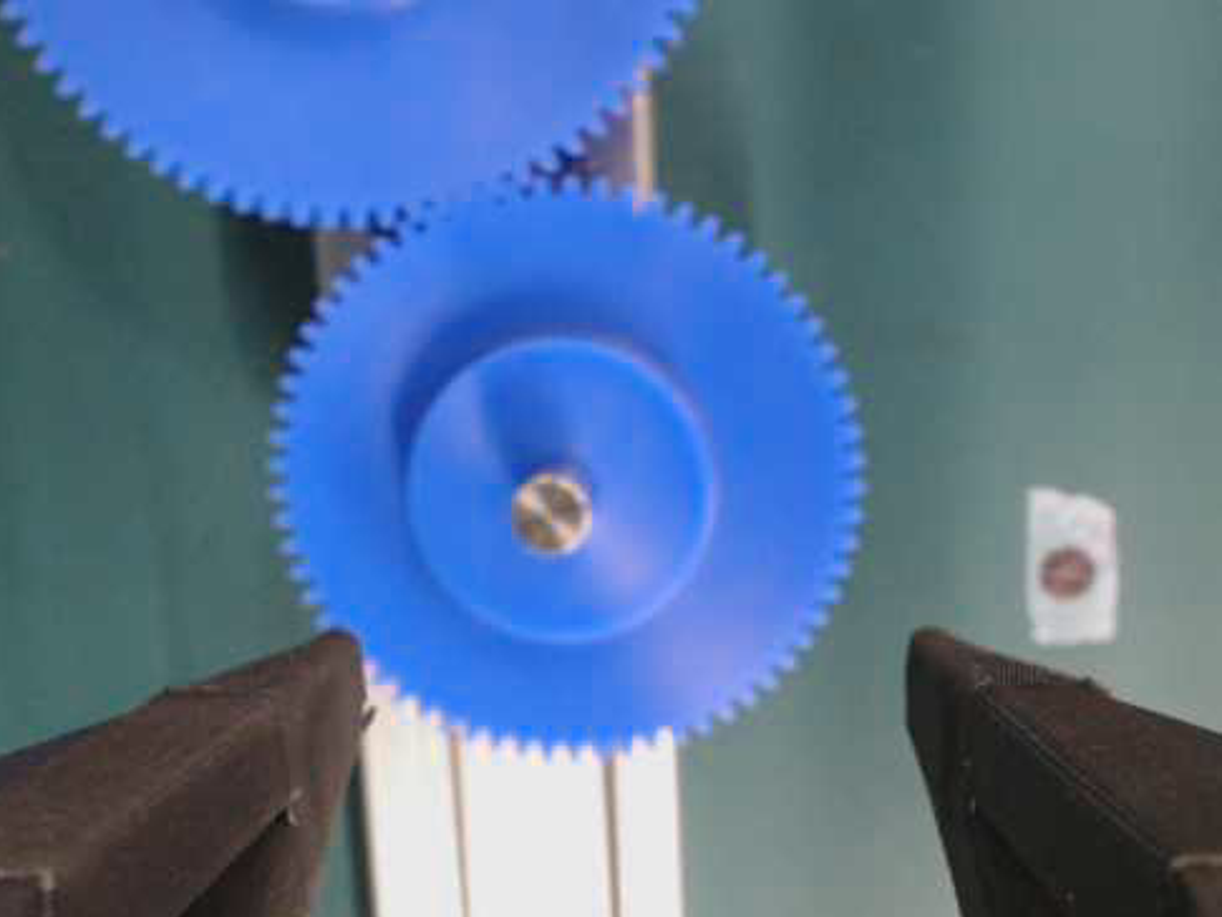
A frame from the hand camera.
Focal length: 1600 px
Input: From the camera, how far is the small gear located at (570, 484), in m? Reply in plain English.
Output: The distance from the camera to the small gear located at (570, 484) is 0.247 meters.
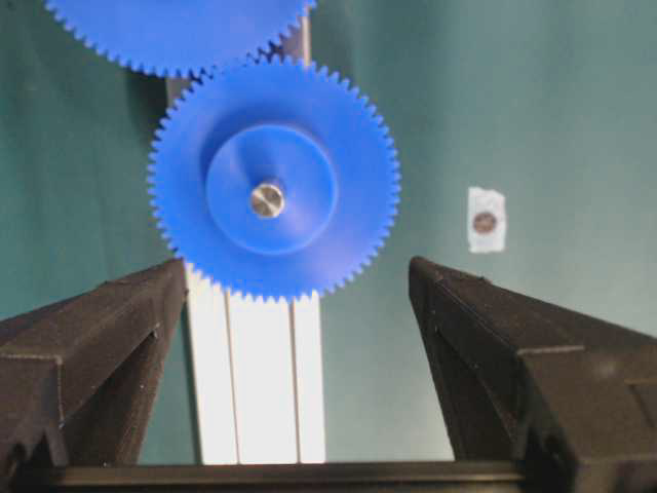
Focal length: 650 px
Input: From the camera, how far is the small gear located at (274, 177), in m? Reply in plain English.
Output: The distance from the camera to the small gear located at (274, 177) is 0.249 meters.
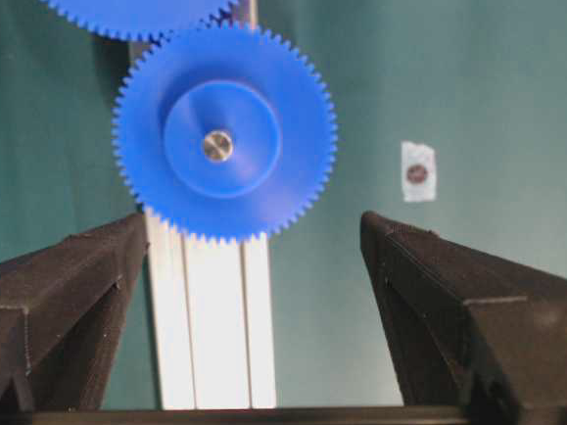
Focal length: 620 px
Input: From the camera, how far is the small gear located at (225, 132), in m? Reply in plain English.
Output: The distance from the camera to the small gear located at (225, 132) is 0.269 meters.
